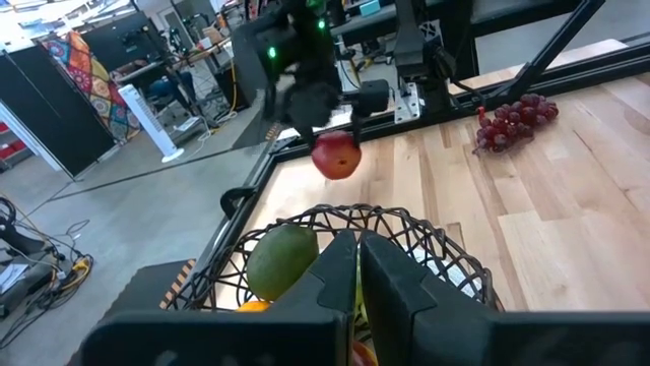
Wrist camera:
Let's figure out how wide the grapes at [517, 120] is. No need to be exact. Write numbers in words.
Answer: six centimetres
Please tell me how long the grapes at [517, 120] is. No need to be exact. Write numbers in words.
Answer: fourteen centimetres
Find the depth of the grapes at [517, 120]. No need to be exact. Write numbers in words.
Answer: fifty centimetres
